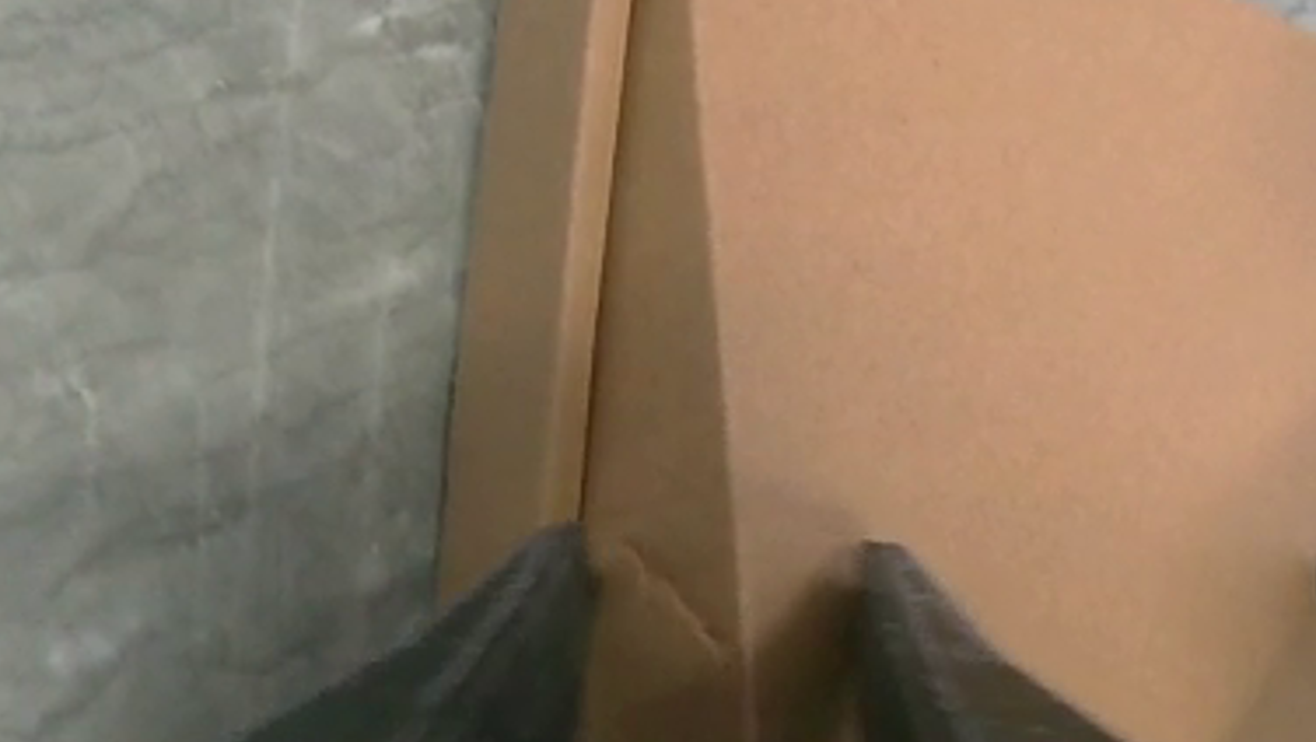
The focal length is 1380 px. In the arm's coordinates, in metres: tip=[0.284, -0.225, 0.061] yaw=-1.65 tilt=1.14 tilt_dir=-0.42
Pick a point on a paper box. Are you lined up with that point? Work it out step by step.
Paper box: at (911, 218)
Spot straight below the gripper: (704, 567)
Offset right in the picture ~ 0.031 m
Offset up in the picture ~ 0.046 m
Picture right, in the arm's axes = (cos(yaw), sin(yaw)) = (cos(-1.65), sin(-1.65)) = (-0.079, -0.997)
Picture up, in the arm's axes = (-sin(yaw), cos(yaw)) = (0.997, -0.079)
Move = offset right * picture right + offset up * picture up = 0.031 * (-0.079, -0.997) + 0.046 * (0.997, -0.079) = (0.043, -0.035) m
Goal = tip + move = (0.284, -0.225) + (0.043, -0.035) = (0.327, -0.260) m
Length of the move = sqrt(0.043**2 + (-0.035)**2) = 0.055 m
Lined up (within 0.02 m)? 0.055 >= 0.02, so no
